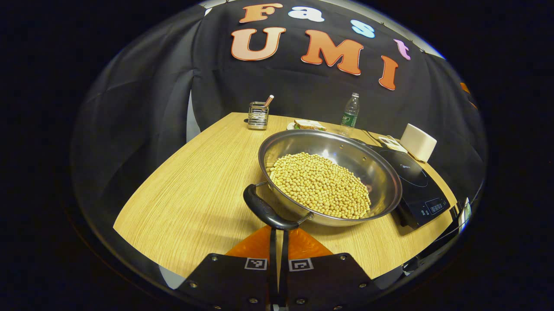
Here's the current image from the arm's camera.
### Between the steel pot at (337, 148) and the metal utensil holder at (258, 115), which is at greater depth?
The metal utensil holder.

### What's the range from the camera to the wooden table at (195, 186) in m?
Roughly 0.227 meters.

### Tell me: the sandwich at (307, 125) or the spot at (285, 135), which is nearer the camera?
The spot at (285, 135).

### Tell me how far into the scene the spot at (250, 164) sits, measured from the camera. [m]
Roughly 0.314 meters.

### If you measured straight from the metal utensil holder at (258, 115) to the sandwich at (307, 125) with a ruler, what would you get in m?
Roughly 0.179 meters.

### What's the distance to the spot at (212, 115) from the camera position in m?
Roughly 0.783 meters.

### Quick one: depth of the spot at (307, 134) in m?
Roughly 0.332 meters.

